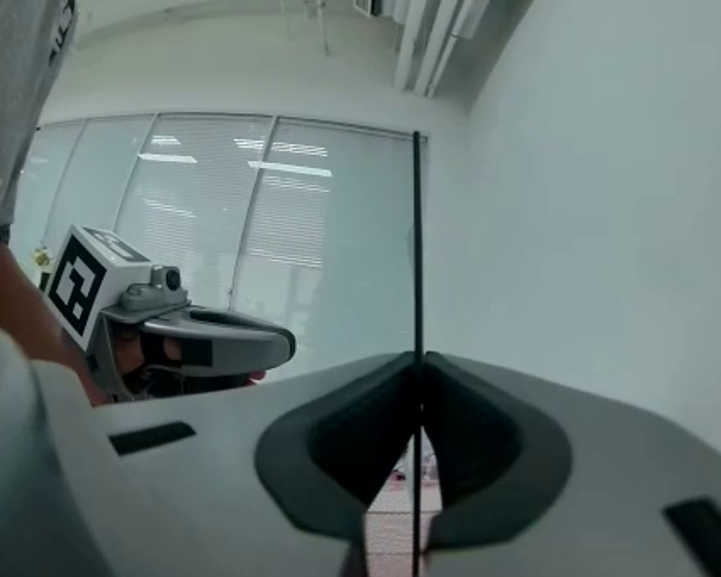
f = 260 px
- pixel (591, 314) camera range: 0.49 m
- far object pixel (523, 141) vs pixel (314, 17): pixel (314, 17)
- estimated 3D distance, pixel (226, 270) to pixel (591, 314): 1.67 m
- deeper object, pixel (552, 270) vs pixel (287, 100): pixel (287, 100)
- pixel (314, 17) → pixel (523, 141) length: 2.28 m
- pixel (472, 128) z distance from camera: 1.42 m
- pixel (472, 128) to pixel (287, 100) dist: 1.35 m
